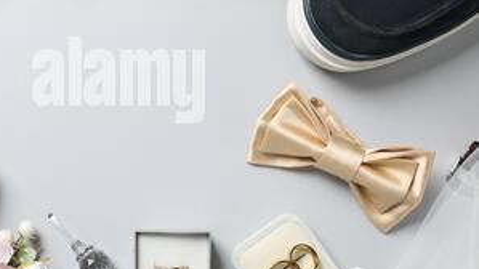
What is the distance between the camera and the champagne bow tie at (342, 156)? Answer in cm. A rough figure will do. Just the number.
83

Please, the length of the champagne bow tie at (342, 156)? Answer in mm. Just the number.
113

